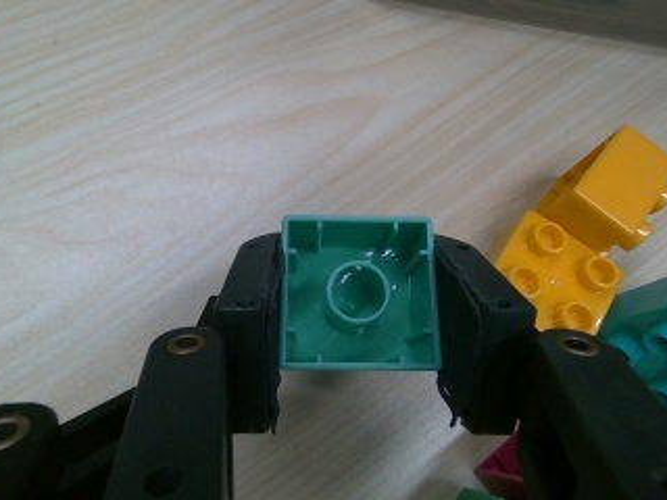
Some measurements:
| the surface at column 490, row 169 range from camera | 16.0cm |
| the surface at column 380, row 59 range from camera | 17.1cm |
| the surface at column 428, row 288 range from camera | 9.5cm |
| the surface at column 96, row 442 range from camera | 6.4cm |
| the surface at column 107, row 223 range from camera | 13.5cm |
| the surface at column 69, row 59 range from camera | 15.4cm |
